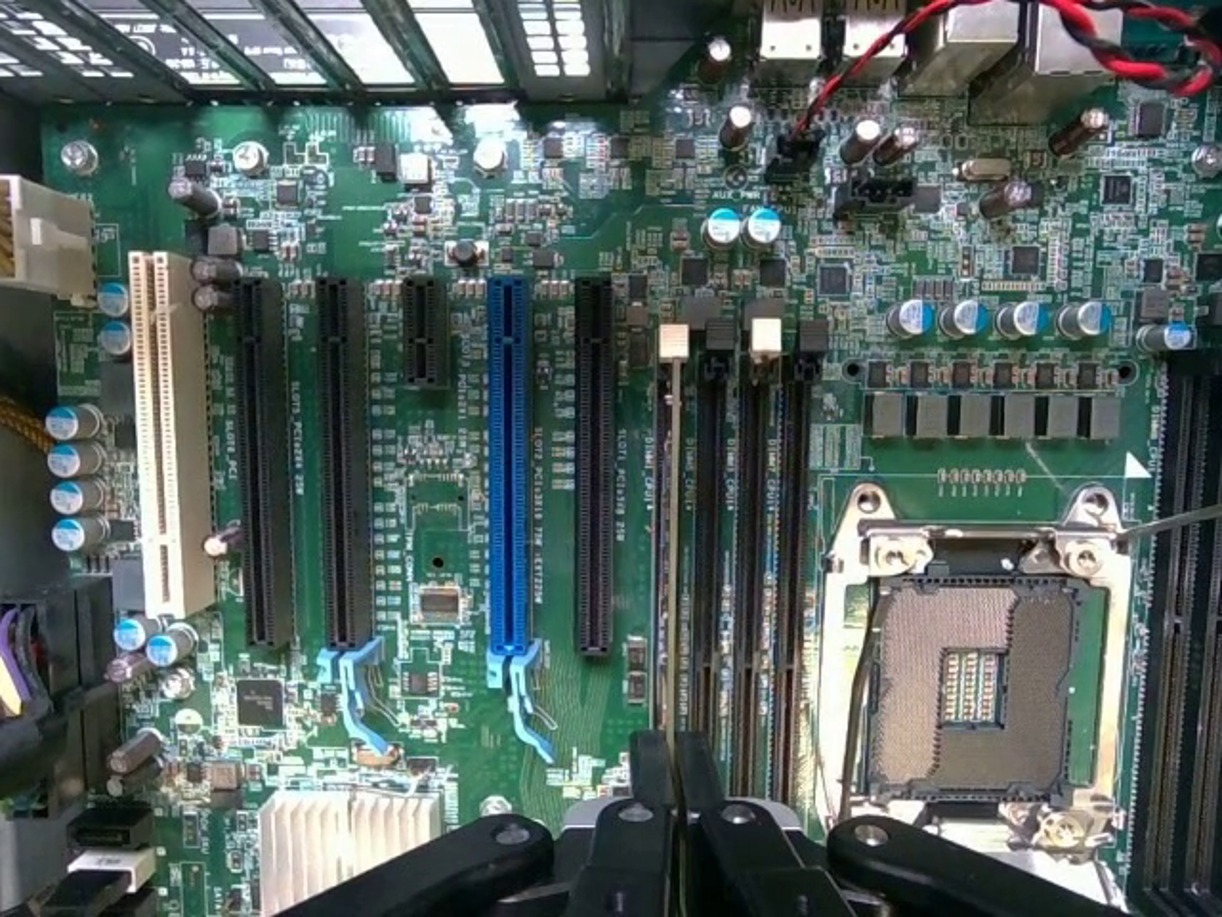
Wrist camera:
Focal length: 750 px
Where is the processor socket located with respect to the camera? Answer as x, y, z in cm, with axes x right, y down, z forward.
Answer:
[9.3, 5.4, 19.0]
